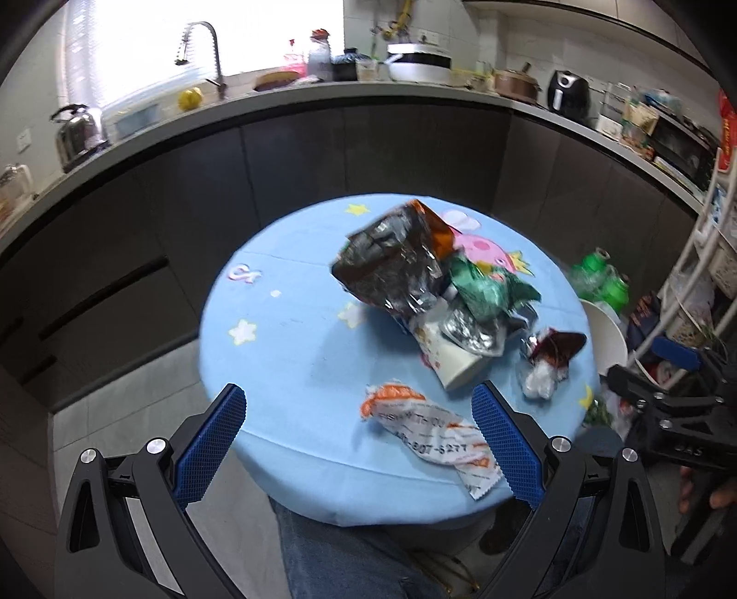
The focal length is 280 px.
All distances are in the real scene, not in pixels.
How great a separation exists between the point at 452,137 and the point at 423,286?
45.25 inches

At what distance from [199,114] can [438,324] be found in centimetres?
78.8

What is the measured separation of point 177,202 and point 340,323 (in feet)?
2.281

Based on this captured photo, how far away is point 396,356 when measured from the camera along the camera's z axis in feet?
0.986

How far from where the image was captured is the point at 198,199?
0.697 m

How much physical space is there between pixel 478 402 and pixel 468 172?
1450 millimetres

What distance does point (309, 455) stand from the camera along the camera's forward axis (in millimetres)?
224

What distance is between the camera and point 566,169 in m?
1.012

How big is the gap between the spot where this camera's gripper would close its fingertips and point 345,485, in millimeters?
137

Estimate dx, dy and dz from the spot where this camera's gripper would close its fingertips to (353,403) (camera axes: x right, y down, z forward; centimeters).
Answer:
(-0.8, 5.6, 13.2)

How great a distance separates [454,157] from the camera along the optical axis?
3.731 feet

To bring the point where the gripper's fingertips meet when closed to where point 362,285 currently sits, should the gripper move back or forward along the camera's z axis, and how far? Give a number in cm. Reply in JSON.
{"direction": "forward", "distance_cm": 11.3}

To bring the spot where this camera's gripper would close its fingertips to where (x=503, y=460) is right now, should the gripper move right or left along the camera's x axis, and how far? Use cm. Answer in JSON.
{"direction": "right", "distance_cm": 5.0}

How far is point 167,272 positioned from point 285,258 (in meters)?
0.631

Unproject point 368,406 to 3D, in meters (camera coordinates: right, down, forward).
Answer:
(0.006, 0.078, 0.221)

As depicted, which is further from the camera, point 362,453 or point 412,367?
point 412,367

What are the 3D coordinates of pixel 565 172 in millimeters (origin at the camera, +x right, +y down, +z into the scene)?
(1032, -694, 1024)

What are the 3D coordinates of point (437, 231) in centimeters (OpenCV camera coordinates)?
(7.3, -7.4, 25.8)

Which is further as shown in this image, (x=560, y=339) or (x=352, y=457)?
(x=560, y=339)

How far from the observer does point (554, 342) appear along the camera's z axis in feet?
0.819

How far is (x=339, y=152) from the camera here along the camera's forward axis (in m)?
0.855

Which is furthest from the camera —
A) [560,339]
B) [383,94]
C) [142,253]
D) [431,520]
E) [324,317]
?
[383,94]

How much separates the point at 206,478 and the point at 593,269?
1310mm

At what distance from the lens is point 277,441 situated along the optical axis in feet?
0.762

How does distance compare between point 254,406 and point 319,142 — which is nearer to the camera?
point 254,406

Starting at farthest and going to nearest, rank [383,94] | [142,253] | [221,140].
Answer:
[383,94] → [142,253] → [221,140]

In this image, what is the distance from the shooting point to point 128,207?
22.31 inches
